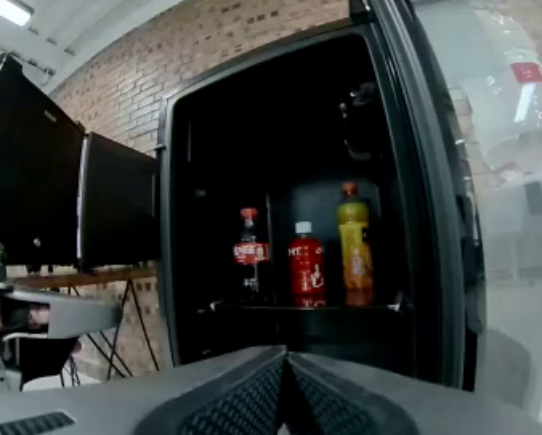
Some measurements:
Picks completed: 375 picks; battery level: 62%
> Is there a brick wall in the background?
Yes, there is.
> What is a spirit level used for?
It is used to check whether a surface is perfectly horizontal or vertical.
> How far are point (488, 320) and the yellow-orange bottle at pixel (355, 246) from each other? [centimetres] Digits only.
27.9
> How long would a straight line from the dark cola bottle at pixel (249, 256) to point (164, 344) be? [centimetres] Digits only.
21.2
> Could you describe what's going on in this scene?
A gripper is facing an open, dark fridge-like cabinet with drink bottles standing on a shelf. Behind it is a brick wall, and to the left there are black appliances on a table with thin dark legs.
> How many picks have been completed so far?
375 picks
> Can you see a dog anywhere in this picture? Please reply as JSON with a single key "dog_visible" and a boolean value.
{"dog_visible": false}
